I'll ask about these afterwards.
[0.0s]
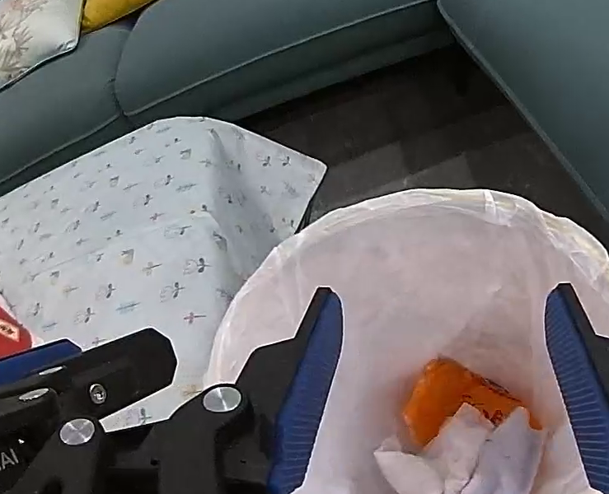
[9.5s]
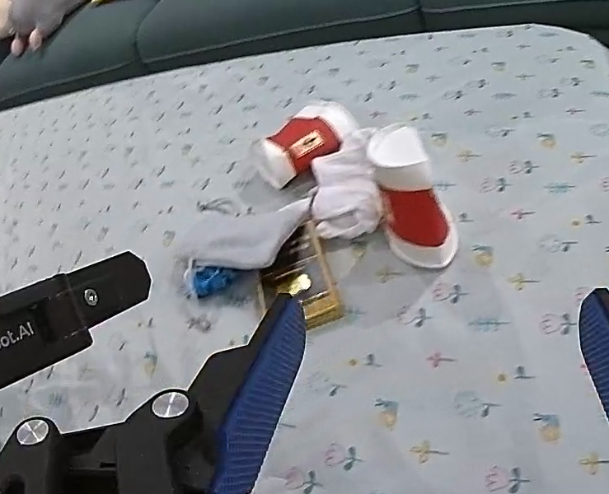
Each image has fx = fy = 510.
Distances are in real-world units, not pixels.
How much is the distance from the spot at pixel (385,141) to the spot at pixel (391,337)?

13.2cm

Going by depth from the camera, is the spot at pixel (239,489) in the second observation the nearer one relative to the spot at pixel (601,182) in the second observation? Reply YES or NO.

YES

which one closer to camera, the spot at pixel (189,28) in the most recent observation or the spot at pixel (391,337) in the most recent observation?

The spot at pixel (391,337) in the most recent observation

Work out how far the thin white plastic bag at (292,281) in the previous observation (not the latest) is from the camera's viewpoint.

35.0cm

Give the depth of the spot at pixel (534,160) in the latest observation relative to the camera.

38.8cm

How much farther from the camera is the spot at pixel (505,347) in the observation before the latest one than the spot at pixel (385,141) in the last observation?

6.7cm

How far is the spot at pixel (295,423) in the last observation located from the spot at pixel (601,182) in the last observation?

29.1cm

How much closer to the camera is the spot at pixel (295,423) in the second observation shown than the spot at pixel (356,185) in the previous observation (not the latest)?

75.0cm

